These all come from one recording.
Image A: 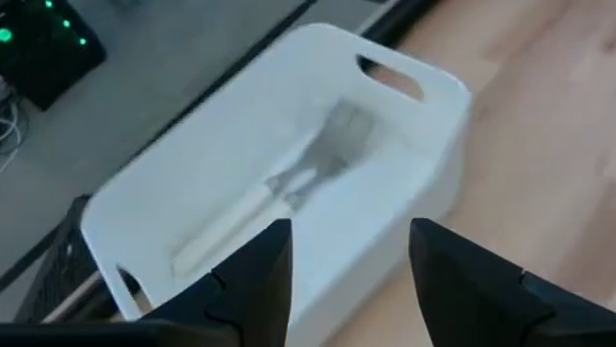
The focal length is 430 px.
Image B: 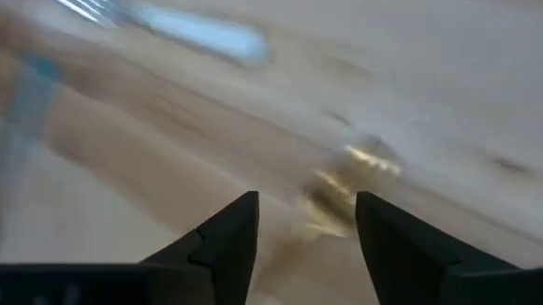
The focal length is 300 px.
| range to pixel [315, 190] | 15 centimeters |
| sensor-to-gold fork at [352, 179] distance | 15 centimeters |
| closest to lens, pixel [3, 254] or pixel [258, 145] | pixel [258, 145] |
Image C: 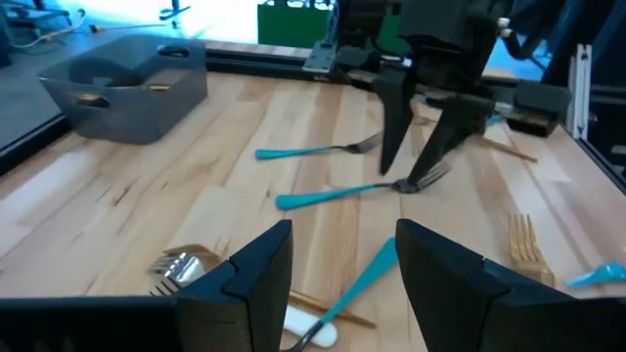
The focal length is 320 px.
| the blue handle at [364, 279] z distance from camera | 27 centimeters |
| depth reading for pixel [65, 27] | 317 centimeters |
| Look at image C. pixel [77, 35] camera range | 312 centimeters |
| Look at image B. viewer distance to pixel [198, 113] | 18 centimeters |
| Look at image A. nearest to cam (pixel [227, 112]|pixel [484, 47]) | pixel [227, 112] |
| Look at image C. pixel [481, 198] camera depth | 36 centimeters |
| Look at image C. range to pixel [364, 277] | 27 centimeters |
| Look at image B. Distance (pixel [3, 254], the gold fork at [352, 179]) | 24 centimeters |
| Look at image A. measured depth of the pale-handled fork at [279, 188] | 31 centimeters |
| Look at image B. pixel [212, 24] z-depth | 19 centimeters |
